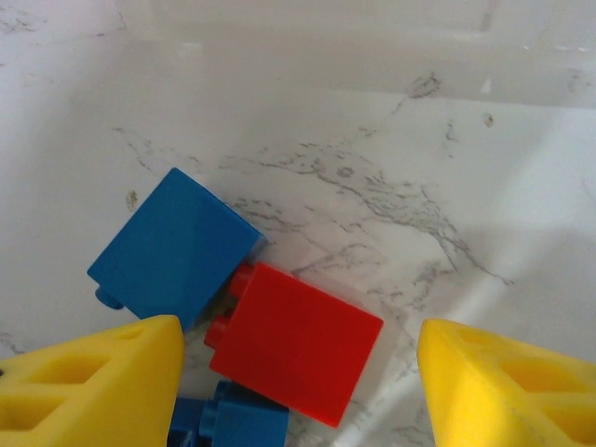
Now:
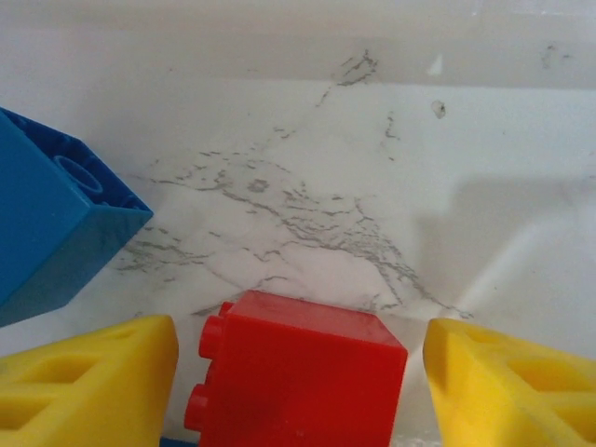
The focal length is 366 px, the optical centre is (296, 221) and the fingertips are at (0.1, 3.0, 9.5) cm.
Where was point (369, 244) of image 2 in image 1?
[431, 222]
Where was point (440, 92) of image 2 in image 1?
[489, 107]
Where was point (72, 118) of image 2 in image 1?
[199, 113]
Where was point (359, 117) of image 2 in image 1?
[426, 123]
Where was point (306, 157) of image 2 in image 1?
[384, 152]
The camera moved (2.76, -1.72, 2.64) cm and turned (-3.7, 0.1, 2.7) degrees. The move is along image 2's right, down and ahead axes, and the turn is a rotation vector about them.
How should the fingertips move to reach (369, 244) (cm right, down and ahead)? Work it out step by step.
Match in image 1: (431, 222)
Lens distortion: small
Corrected for the turn = (431, 222) rotated by (3.7, -0.1, -2.7) degrees = (430, 192)
Parallax in x = 430 - 369 = 61 px
Pixels from centre = 430 - 296 = 134 px
Depth = (focal length * move right - pixels from centre * move ahead) / parallax = (366 * 2.76 - 134 * 2.64) / 61 = (1010.16 - 353.76) / 61 = 656.4 / 61 = 10.8 cm
Right of the camera = (x - centre x) * depth / focal length = (369 - 296) * 10.8 / 366 = 2.2 cm
Down from the camera = (y - centre y) * depth / focal length = (244 - 221) * 10.8 / 366 = 0.7 cm
Offset = (right, down, depth) - fingertips = (2.2, 0.7, 10.8) - (0.1, 3.0, 9.5) = (2.1, -2.3, 1.3) cm
Would closing now pinch that exact spot? no
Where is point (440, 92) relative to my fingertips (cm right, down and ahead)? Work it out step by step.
Match in image 1: (489, 107)
Lens distortion: small
Corrected for the turn = (489, 107) rotated by (3.7, -0.1, -2.7) degrees = (486, 71)
Parallax in x = 486 - 440 = 46 px
Pixels from centre = 486 - 296 = 190 px
Depth = (focal length * move right - pixels from centre * move ahead) / parallax = (366 * 2.76 - 190 * 2.64) / 46 = (1010.16 - 501.6) / 46 = 508.56 / 46 = 11.1 cm
Right of the camera = (x - centre x) * depth / focal length = (440 - 296) * 11.1 / 366 = 4.4 cm
Down from the camera = (y - centre y) * depth / focal length = (92 - 221) * 11.1 / 366 = -3.9 cm
Offset = (right, down, depth) - fingertips = (4.4, -3.9, 11.1) - (0.1, 3.0, 9.5) = (4.3, -6.9, 1.6) cm
Would closing now pinch that exact spot? no
